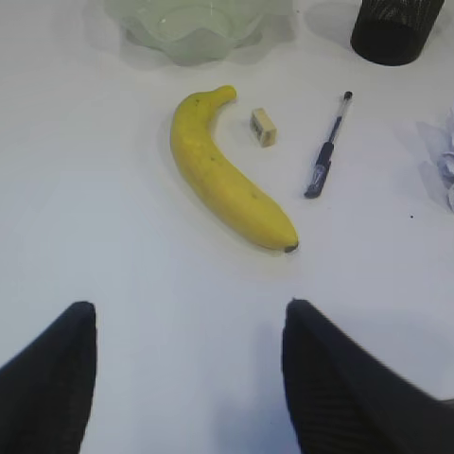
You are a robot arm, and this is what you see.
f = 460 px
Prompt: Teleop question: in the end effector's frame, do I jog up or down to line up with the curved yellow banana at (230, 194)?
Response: You'd move down.

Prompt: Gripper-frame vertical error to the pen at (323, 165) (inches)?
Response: It's 1.6 inches down.

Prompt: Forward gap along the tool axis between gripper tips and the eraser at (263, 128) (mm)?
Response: That'd be 339 millimetres.

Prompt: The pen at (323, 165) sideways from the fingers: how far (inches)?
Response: Should be 5.0 inches to the right.

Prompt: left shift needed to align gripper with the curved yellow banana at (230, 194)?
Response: nope

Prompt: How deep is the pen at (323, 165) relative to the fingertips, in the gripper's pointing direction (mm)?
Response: About 316 millimetres, forward only.

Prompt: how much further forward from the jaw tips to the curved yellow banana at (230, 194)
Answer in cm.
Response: 25.6 centimetres in the pointing direction.

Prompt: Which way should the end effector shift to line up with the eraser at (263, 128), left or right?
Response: I'd say right.

